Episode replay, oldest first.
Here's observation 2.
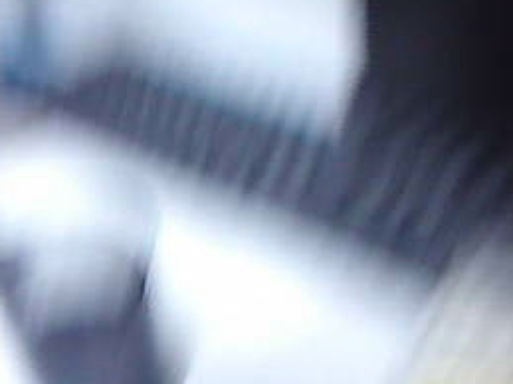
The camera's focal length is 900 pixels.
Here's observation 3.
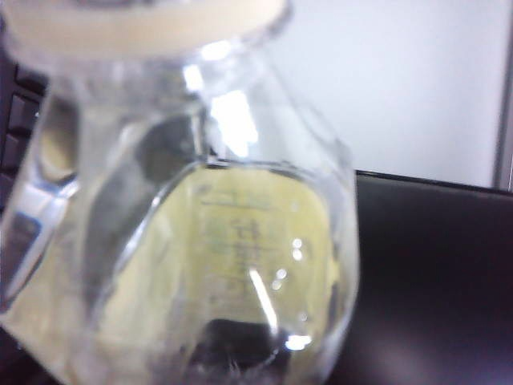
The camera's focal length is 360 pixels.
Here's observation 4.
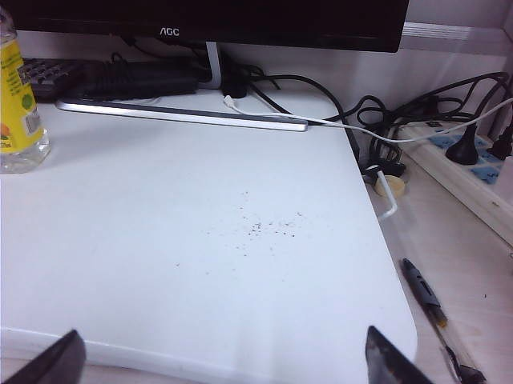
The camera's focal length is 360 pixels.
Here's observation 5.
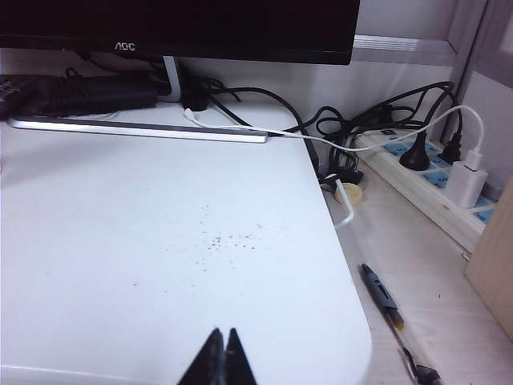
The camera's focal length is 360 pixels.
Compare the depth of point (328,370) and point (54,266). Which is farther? point (54,266)
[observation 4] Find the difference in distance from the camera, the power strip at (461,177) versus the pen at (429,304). 13.1 cm
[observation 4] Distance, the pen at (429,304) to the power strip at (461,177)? 19.3 cm
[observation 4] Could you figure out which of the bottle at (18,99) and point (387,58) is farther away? point (387,58)
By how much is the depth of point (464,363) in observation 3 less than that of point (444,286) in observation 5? 13.4 cm
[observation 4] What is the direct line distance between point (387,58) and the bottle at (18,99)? 46.5 cm
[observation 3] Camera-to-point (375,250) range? 20.4 cm
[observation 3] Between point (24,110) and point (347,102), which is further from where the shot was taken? point (347,102)
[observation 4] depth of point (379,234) 28.1 cm
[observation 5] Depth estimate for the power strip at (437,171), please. 45.4 cm
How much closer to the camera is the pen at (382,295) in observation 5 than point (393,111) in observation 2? 17.0 cm
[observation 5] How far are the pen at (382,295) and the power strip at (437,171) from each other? 21.8 cm
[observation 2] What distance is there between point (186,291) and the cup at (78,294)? 13.2 cm
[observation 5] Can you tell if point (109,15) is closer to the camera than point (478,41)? yep
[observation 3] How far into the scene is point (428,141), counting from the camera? 32.1 cm
